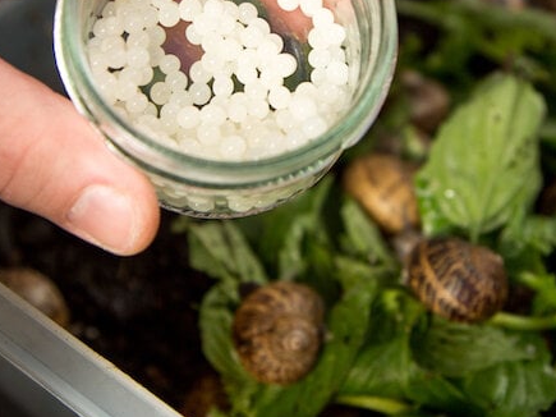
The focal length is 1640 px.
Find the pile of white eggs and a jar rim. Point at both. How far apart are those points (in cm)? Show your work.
Pile of white eggs: at (226, 49), depth: about 31.3 cm
Jar rim: at (205, 165), depth: about 27.4 cm
Offset across the image: about 1.9 cm
Depth offset = 31.3 - 27.4 = 3.9 cm
Distance = sqrt(offset across the image^2 + depth offset^2) = sqrt(1.9^2 + 3.9^2) = 4.3 cm
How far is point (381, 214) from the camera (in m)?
0.367
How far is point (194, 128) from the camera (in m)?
0.300
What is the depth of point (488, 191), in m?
0.358
